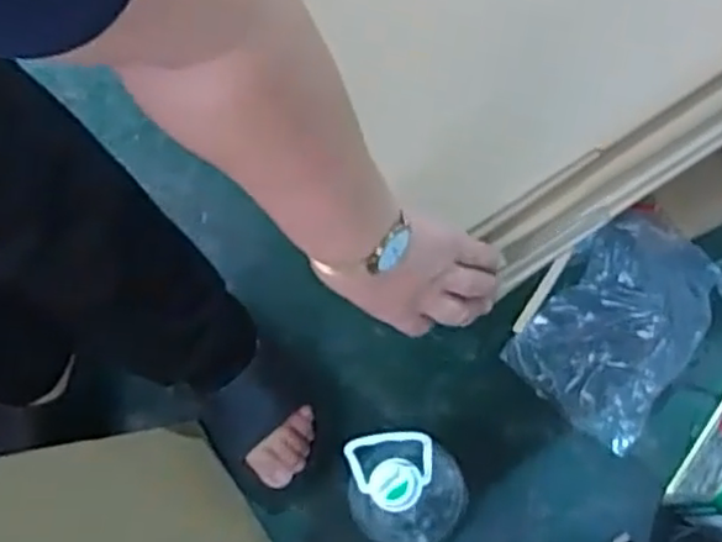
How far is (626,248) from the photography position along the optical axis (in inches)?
36.48

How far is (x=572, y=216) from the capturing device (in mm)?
611

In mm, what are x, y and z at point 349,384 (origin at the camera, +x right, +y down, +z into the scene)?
(-10, 138, 1020)

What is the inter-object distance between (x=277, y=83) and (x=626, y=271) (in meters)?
0.680

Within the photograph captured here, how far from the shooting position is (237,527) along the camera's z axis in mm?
932

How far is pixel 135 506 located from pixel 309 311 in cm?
32.0

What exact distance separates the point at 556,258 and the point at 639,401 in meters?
0.393

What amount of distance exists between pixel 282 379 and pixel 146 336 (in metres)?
0.241

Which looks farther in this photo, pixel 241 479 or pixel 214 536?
pixel 241 479

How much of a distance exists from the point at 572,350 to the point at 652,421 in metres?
0.127

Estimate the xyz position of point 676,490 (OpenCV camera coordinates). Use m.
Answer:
(0.359, 0.251, 0.896)

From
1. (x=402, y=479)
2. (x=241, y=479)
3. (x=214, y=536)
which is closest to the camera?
(x=402, y=479)

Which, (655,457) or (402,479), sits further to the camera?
(655,457)

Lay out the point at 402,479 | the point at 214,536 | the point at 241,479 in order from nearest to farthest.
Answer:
the point at 402,479 → the point at 214,536 → the point at 241,479

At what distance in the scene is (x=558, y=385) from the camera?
3.082 ft

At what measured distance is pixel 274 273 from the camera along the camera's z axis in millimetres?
1069

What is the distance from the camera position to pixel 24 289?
2.376ft

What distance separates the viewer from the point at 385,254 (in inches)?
19.16

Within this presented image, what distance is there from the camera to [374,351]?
1.022m

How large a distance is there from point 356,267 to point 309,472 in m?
0.543

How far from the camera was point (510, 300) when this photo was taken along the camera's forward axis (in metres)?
0.990

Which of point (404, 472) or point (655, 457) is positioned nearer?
point (404, 472)

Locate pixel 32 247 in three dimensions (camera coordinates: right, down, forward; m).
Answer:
(-0.239, -0.017, 0.670)
